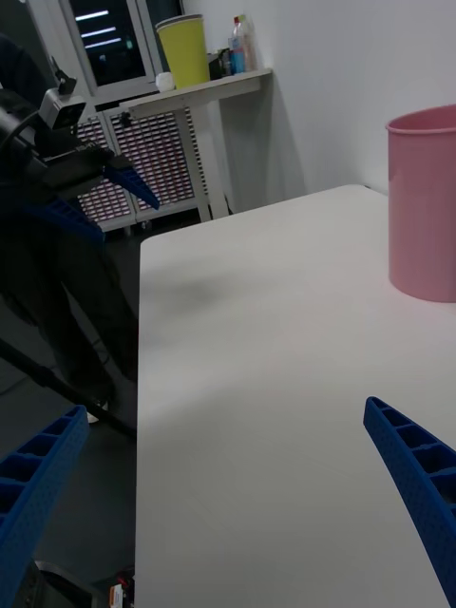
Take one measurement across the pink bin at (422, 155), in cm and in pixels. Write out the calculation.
True size ≈ 25.6 cm
Opposite edges: (421, 111), (421, 297)
Size in the image = 297 − 111 = 186 px
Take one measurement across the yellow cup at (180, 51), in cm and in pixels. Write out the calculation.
True size ≈ 16.8 cm
Opposite edges: (165, 55), (204, 46)
Size in the image = √((204 − 165)² + (55 − 46)²) = 40 px
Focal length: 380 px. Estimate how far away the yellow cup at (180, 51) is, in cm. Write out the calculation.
Distance from the camera = focal length × true size / size in the image = 380 × 16.8 / 40 = 159.6 cm
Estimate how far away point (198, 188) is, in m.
2.984
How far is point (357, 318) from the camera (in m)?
0.510
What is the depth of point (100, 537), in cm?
109.1
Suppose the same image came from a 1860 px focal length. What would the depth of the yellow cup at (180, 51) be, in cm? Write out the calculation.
Distance from the camera = focal length × true size / size in the image = 1860 × 16.8 / 40 = 781.2 cm
